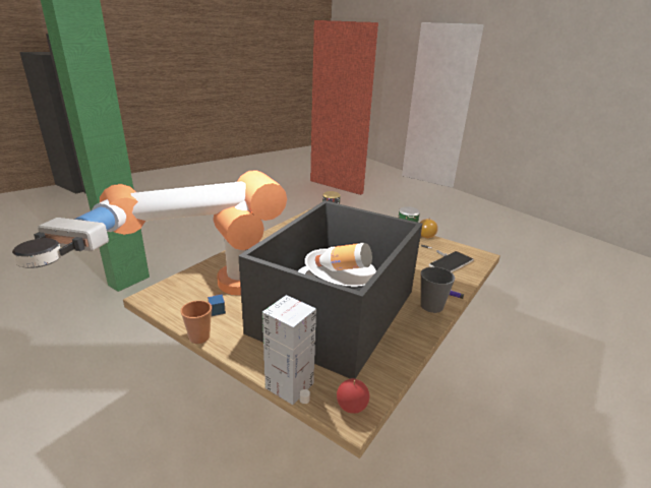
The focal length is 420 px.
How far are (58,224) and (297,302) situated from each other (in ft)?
2.033

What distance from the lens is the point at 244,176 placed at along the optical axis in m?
1.139

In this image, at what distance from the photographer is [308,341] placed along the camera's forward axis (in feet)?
2.672

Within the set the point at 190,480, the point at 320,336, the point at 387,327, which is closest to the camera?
the point at 320,336

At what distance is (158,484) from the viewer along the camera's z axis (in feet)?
4.312

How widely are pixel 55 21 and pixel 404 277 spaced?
1687 mm

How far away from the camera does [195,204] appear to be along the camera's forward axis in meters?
1.109

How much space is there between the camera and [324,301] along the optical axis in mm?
855

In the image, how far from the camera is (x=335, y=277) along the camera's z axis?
103.8 cm

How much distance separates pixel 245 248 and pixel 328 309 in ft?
1.183

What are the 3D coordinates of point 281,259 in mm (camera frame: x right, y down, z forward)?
(-114, 41, 1074)

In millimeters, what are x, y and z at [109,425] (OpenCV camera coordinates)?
(-774, 650, 1497)

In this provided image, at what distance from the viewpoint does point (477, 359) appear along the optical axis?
6.160 ft

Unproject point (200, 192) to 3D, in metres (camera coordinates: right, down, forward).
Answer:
(-0.331, -0.136, 1.110)

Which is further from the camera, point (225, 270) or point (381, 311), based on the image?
point (225, 270)

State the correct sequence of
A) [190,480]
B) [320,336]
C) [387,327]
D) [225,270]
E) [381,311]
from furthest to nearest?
[190,480] → [225,270] → [387,327] → [381,311] → [320,336]

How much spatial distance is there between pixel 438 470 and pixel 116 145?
1925 millimetres

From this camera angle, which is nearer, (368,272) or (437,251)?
(368,272)

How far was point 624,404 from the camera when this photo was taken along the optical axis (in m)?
1.680

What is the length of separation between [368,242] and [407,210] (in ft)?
1.110

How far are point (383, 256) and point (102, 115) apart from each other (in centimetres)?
149.3

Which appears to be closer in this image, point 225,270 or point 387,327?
point 387,327

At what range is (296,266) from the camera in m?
1.161
